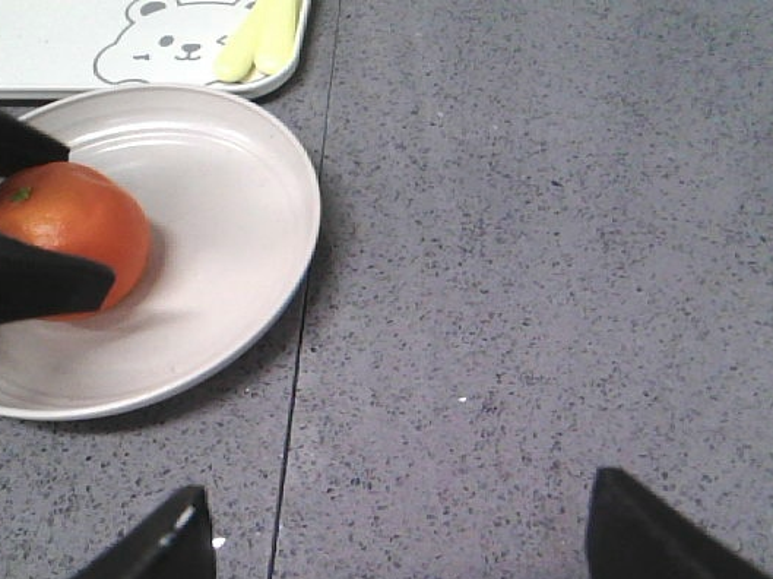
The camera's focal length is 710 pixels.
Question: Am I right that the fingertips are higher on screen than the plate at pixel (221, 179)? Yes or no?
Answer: No

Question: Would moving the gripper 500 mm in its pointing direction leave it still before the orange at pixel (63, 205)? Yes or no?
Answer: No

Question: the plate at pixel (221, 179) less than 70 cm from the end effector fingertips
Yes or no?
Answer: Yes

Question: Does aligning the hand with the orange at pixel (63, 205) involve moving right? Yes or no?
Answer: No

